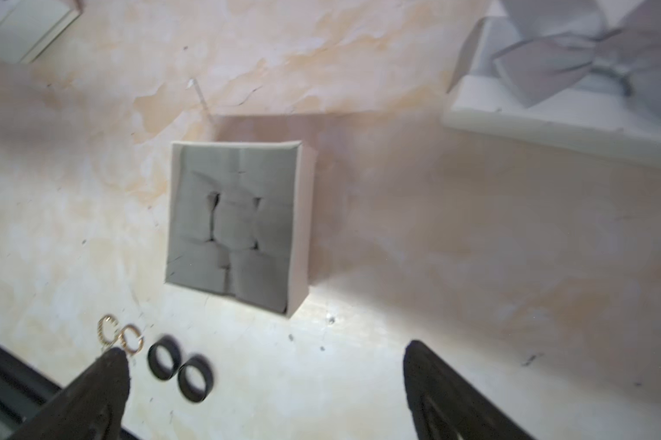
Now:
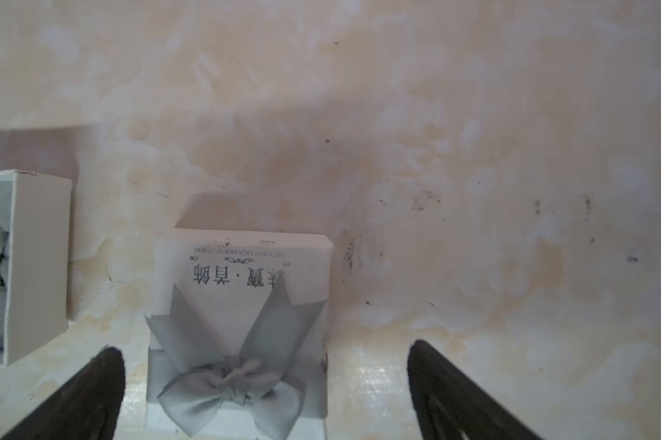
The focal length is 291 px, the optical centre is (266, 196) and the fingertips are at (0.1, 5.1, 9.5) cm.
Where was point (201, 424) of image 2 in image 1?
[550, 90]
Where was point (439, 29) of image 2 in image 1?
out of view
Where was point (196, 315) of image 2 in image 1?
out of view
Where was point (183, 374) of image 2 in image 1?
[532, 39]
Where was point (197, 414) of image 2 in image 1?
[550, 77]
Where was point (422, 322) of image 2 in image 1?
out of view
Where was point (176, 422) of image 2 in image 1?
[509, 87]
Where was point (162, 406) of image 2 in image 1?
[493, 73]
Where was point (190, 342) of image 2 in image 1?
[552, 5]
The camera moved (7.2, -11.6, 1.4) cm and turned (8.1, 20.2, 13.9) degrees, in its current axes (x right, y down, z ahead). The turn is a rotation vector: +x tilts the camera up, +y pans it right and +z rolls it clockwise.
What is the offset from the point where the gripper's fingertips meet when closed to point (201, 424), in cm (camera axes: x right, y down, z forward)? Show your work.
In image 1: (550, 90)
Lens distortion: small
Corrected for the turn = (550, 90) rotated by (-8.1, -20.2, -13.9) degrees = (370, 113)
Parallax in y = 113 − 424 = -311 px
Pixels from centre = 113 − 196 = -83 px
Depth = (focal length × move down − pixels from centre × move ahead) ÷ parallax = (291 × (-11.6) − (-83) × 1.4) ÷ (-311) = (-3375.6 − (-116.2)) ÷ (-311) = -3259.4 ÷ (-311) = 10.5 cm
Right of the camera ≈ -2.3 cm
Down from the camera ≈ 7.7 cm
From the fingertips = (right, down, depth) − fingertips = (-2.3, 7.7, 10.5) − (0.1, 5.1, 9.5) = (-2.4, 2.6, 1.0) cm
Between the fingers? no
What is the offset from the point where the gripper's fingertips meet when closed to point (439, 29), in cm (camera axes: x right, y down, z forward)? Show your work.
In image 1: out of view, so can't triangulate
Depth ≈ 14.3 cm
Right of the camera ≈ 8.5 cm
Down from the camera ≈ -7.7 cm
From the fingertips = (right, down, depth) − fingertips = (8.5, -7.7, 14.3) − (0.1, 5.1, 9.5) = (8.4, -12.8, 4.8) cm
Between the fingers? no
